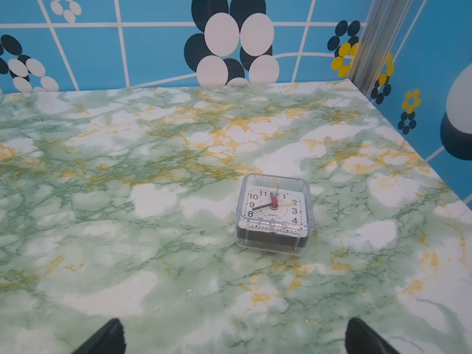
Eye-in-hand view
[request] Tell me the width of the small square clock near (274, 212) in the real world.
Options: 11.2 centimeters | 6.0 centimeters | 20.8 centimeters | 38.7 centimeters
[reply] 6.0 centimeters
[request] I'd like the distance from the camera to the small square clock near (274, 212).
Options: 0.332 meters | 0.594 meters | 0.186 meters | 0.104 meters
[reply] 0.186 meters
